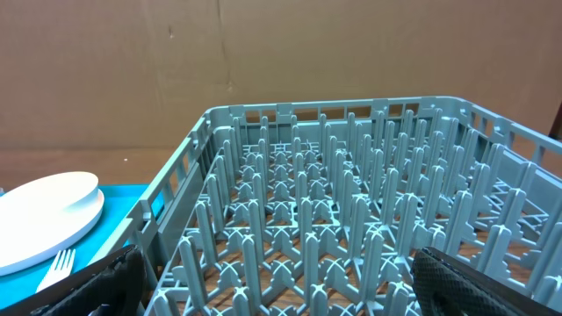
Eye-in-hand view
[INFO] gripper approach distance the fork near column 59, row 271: 6.4 inches
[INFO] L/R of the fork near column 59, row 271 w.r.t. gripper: left
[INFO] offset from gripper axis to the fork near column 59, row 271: left: 9.8 inches, then down: 7.1 inches
